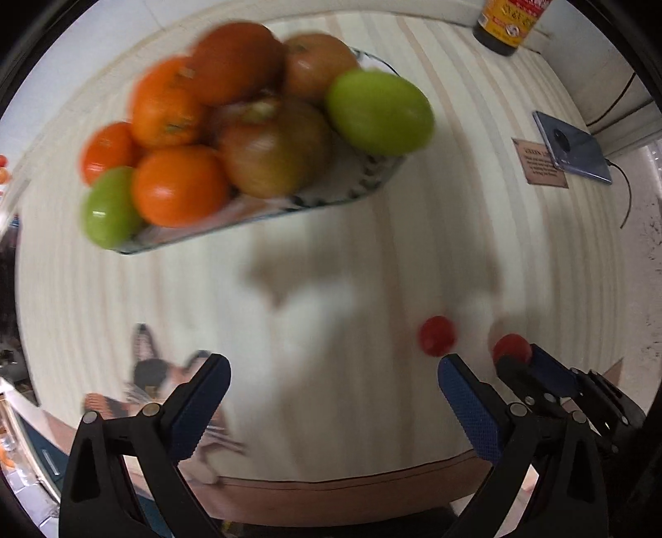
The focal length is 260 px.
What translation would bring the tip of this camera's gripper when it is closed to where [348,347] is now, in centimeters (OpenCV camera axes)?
(1.1, 0.9, 3.7)

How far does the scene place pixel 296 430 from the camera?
0.547 ft

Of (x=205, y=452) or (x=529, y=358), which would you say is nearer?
(x=529, y=358)

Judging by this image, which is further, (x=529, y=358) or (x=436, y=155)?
(x=436, y=155)

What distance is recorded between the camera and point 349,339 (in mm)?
167

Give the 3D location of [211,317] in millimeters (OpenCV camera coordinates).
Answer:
(-88, 26, 168)

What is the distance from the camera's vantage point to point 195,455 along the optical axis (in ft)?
0.549

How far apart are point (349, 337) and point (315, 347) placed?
24mm

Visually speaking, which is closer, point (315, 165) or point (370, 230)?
point (315, 165)

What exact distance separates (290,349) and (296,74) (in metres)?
0.175

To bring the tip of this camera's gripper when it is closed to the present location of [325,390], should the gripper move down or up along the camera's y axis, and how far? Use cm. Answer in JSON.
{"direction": "down", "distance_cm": 4.1}

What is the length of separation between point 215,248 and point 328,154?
103 mm

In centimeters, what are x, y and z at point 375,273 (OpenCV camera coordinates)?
(2.8, -0.5, 16.7)

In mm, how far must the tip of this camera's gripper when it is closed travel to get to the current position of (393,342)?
55

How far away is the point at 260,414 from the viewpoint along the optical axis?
0.549 feet

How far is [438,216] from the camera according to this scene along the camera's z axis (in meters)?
0.167

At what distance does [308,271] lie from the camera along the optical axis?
168 mm

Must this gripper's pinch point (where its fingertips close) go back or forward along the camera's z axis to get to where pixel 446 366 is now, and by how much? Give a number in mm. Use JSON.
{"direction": "back", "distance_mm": 30}

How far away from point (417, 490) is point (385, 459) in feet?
0.189

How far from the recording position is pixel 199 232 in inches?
6.60

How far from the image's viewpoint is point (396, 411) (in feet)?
0.545

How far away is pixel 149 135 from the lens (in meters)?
0.109

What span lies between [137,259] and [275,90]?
17.2 cm

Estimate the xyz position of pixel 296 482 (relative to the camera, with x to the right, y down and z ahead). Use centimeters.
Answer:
(-3.1, 17.2, 16.6)

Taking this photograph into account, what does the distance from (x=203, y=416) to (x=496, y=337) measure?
0.649 ft
